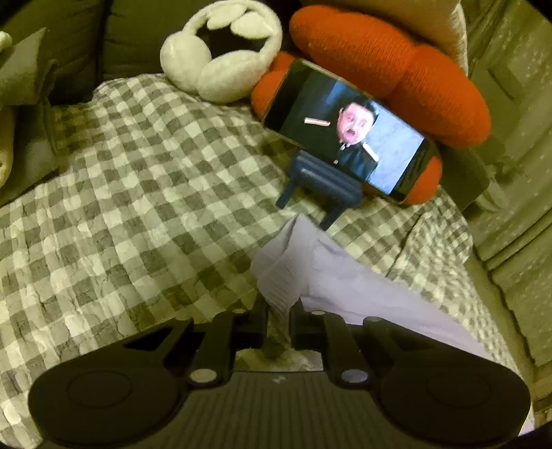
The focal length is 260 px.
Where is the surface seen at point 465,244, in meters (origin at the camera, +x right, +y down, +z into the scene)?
(0.430, 0.011, 0.478)

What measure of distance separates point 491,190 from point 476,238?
682mm

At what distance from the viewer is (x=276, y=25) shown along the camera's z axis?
266 millimetres

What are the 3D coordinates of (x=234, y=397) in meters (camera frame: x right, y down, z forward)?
(-0.010, 0.037, 0.052)

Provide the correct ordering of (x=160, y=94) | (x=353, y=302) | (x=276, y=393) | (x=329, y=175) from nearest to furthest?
(x=276, y=393)
(x=353, y=302)
(x=329, y=175)
(x=160, y=94)

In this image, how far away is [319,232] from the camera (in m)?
0.23

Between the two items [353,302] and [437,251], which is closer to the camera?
[353,302]

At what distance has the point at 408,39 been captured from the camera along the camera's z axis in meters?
0.21

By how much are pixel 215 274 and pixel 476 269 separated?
1837mm

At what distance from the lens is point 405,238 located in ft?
1.05

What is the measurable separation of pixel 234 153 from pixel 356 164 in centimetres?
12.8

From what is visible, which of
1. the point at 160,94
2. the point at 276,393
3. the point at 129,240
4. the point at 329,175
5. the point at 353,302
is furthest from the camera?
the point at 160,94

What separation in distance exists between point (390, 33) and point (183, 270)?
339mm

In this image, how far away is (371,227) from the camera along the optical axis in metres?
0.30

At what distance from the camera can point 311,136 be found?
0.735 ft

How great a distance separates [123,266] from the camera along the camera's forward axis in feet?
0.54

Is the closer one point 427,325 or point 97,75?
point 427,325

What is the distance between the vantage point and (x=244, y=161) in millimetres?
268

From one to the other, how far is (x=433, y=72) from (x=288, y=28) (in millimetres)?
254

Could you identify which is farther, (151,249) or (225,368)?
(151,249)

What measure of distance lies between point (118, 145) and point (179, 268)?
16.4 cm

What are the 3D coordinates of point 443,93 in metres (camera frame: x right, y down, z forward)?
(0.194, -0.171, 0.218)

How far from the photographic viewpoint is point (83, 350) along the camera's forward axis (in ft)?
0.39
